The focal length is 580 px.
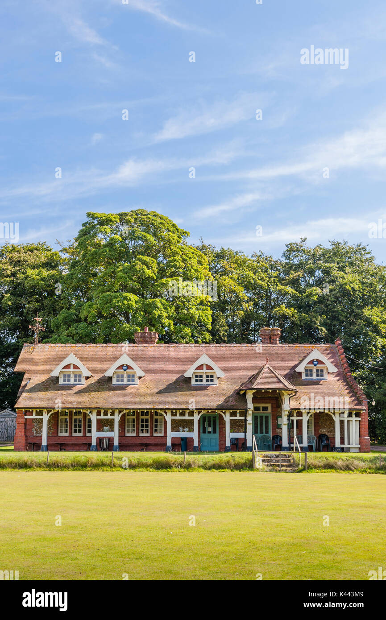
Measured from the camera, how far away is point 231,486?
58.6 ft

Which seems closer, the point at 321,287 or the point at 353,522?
the point at 353,522

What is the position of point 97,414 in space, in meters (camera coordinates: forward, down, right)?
(32.28, 5.76, -5.28)

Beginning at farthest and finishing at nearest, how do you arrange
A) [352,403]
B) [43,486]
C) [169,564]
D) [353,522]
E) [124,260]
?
[124,260] → [352,403] → [43,486] → [353,522] → [169,564]

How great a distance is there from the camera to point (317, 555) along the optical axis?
8938 mm

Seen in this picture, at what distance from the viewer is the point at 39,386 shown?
3353cm

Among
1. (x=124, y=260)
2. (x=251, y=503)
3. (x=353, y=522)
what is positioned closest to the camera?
(x=353, y=522)

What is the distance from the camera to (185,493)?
15.9 m

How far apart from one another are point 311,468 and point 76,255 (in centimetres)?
2869

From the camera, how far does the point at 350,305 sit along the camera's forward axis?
44.7m

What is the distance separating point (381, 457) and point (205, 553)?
16593mm

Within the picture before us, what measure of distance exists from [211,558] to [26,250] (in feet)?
148

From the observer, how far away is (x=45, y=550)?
922cm

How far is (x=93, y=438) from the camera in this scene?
105 ft

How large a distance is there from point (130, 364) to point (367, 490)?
18.9m

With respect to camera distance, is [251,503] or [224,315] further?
[224,315]

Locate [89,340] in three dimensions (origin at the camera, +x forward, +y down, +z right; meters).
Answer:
(41.12, 2.12, -7.29)

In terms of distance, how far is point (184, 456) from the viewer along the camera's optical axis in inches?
928

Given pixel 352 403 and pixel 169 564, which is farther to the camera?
pixel 352 403

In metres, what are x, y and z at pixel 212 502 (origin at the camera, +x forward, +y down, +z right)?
(14.16, 4.68, 0.48)

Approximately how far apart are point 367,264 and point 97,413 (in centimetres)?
2847

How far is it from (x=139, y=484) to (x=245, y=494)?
13.3 feet

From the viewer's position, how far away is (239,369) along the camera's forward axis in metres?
34.8
